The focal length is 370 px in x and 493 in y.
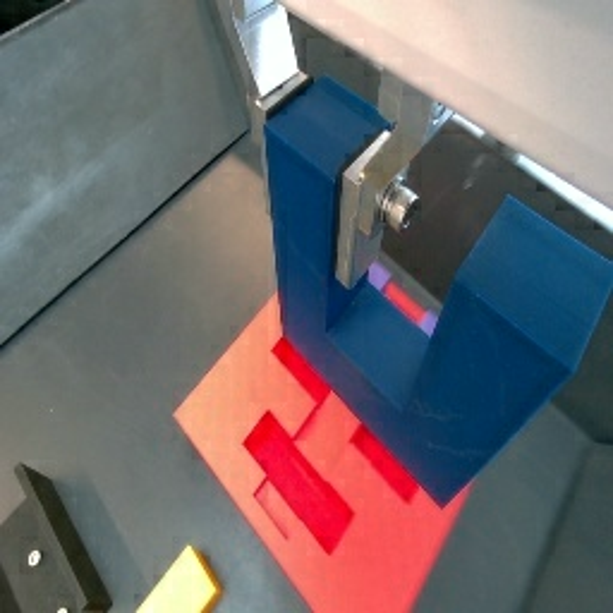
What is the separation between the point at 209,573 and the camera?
12.78 inches

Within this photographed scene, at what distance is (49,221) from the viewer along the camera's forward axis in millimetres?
451

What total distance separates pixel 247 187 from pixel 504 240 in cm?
46.3

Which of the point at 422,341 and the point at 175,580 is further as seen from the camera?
the point at 175,580

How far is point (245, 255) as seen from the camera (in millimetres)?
488

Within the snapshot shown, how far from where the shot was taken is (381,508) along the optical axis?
1.034ft

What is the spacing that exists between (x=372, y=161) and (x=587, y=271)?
2.47 inches

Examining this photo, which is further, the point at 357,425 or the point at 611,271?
the point at 357,425

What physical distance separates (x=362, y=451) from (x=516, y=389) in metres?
0.250

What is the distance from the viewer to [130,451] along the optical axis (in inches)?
15.28

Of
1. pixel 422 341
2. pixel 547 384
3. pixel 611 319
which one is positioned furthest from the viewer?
pixel 611 319

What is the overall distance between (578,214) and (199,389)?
0.364 metres

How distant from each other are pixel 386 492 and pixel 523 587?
15.0cm

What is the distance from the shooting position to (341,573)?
0.971 feet

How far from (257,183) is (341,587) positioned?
39.8 cm

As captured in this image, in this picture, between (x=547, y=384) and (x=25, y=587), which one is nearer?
(x=547, y=384)

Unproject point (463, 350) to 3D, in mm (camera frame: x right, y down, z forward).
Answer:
(49, 10, 112)

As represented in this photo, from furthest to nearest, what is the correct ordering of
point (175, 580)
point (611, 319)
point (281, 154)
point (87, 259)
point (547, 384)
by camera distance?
point (87, 259) → point (611, 319) → point (175, 580) → point (281, 154) → point (547, 384)

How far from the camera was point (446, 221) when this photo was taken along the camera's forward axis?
42.0cm

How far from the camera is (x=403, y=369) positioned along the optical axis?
16.1cm

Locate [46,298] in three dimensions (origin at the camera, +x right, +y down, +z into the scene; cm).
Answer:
(-30.9, -0.7, 45.1)

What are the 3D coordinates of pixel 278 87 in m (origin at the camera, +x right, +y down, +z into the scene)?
(-0.007, -0.059, 0.134)

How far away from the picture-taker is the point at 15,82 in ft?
1.424
